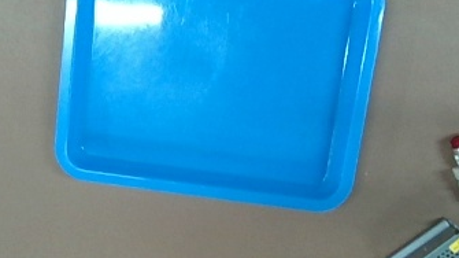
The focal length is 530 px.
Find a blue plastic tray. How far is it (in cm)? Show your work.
Pixel: (218, 67)
Opposite edges: (63, 54), (369, 93)
Size in the image = √((369 − 63)² + (93 − 54)²) = 308 px
True size ≈ 33.2 cm
Depth = focal length × true size ÷ size in the image = 530 × 33.2 ÷ 308 = 57.1 cm
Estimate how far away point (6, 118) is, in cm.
61.4
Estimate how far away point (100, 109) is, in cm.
60.8
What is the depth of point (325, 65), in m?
0.59
